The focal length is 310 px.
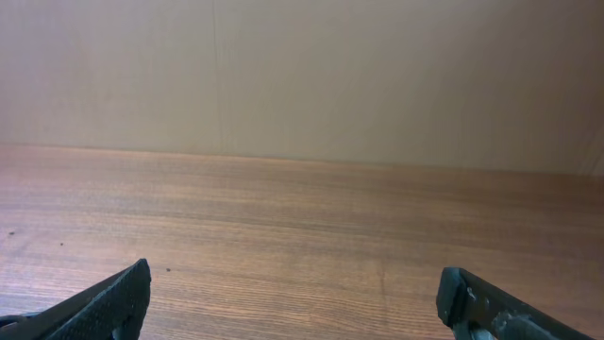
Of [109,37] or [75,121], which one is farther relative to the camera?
[75,121]

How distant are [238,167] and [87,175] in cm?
27.7

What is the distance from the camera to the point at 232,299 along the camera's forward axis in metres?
0.316

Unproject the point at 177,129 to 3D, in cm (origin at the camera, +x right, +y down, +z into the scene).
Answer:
(-25.5, -8.3, 64.3)

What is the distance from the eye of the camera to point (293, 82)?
57.5cm

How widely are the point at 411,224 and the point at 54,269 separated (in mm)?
455

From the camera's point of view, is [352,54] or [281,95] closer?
[352,54]

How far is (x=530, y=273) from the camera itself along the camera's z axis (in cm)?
35.5

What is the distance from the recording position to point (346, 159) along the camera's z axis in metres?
0.633

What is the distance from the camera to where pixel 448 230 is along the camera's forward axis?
0.428 metres

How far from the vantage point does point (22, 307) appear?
302mm

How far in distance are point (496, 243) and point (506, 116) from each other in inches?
10.97

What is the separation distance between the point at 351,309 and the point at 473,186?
1.222ft

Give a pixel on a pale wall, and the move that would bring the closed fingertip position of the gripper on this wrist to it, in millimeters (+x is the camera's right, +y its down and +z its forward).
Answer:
(302, 76), offset (7, -206, 473)

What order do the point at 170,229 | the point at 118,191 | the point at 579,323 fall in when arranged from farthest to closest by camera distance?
the point at 118,191 > the point at 170,229 > the point at 579,323

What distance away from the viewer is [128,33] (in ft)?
1.861

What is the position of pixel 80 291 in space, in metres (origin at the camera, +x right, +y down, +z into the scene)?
(-0.231, 0.129, 0.321)

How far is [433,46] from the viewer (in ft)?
1.713
